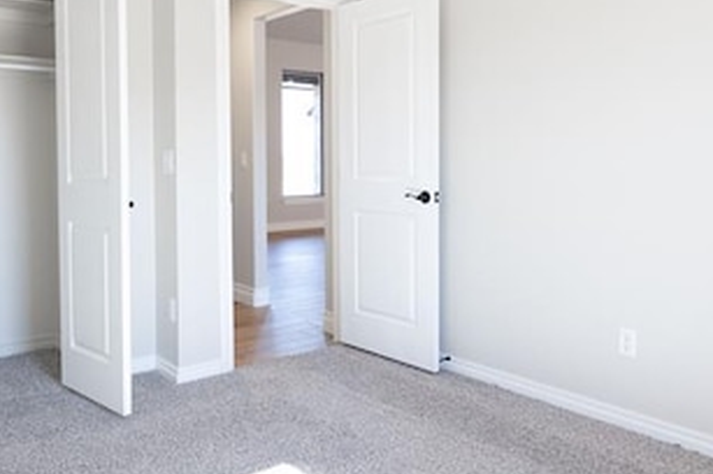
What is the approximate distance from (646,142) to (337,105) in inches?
73.1

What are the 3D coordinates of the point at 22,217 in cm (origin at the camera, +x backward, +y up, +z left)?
(-405, 12, 196)

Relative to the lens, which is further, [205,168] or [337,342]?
[337,342]

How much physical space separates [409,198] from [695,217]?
1.45 m

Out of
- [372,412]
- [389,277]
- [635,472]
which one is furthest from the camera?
[389,277]

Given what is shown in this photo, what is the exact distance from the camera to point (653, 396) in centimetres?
292

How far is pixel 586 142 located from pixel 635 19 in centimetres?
55

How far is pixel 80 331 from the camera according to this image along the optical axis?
340 cm

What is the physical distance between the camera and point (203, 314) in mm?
3688

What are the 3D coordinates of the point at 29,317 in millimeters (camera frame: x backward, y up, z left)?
(-4121, -465, 1939)

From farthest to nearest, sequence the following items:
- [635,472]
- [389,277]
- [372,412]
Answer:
[389,277]
[372,412]
[635,472]

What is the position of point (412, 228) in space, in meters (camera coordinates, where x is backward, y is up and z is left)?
(-3.76, 0.05, -0.30)

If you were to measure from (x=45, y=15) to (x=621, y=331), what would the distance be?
3579 millimetres

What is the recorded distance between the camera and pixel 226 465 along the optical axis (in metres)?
2.65

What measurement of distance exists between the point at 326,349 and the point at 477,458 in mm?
1641

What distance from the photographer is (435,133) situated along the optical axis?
3581mm

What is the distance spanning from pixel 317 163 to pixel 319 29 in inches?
81.3

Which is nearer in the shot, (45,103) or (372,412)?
(372,412)

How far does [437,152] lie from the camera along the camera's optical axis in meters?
3.60

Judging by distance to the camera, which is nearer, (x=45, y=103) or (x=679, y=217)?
(x=679, y=217)

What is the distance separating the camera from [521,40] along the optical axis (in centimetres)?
329

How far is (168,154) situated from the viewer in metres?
3.56

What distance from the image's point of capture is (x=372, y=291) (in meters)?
4.04
